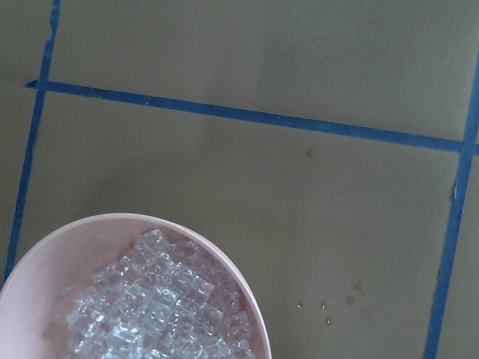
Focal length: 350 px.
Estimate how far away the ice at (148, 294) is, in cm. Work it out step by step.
Actual size ≈ 13.8 cm
Opposite edges: (80, 294), (239, 294)
Size in the image = 239 − 80 = 159 px
Depth = focal length × actual size / size in the image = 350 × 13.8 / 159 = 30.4 cm
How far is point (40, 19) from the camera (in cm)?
35.2
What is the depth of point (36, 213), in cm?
34.9
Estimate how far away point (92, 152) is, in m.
0.34
